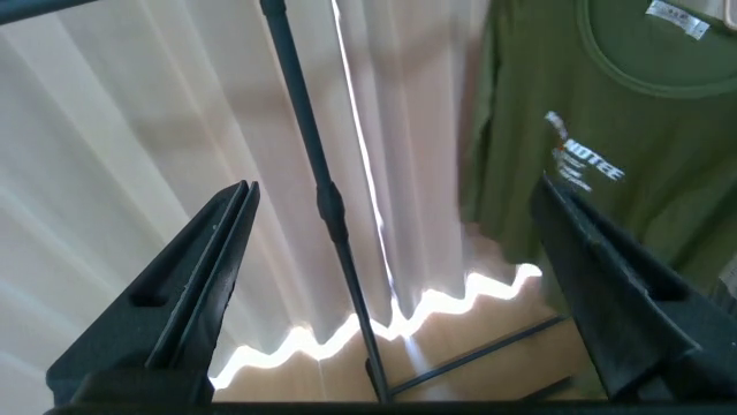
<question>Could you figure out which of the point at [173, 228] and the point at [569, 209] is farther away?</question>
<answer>point at [173, 228]</answer>
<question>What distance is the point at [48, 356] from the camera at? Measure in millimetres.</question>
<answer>871</answer>
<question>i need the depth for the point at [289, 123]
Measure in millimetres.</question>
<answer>640</answer>
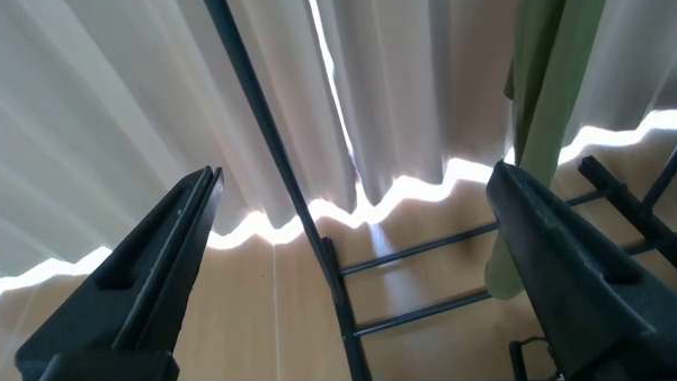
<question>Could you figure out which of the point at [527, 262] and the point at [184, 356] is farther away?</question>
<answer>point at [184, 356]</answer>
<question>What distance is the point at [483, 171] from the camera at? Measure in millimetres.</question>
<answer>1023</answer>
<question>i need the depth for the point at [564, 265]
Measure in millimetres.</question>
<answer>142</answer>
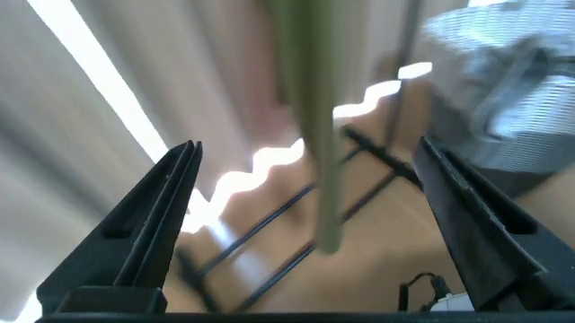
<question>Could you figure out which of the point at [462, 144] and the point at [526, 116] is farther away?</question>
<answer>point at [462, 144]</answer>
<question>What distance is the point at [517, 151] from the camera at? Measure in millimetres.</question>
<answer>660</answer>
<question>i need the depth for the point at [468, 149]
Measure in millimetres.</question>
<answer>725</answer>
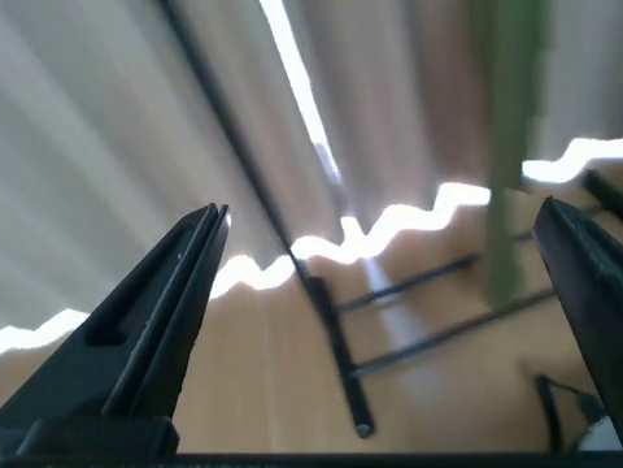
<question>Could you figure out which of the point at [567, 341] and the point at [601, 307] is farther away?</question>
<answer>point at [567, 341]</answer>
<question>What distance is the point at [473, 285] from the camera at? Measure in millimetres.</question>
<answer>941</answer>
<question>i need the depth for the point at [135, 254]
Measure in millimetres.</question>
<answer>1009</answer>
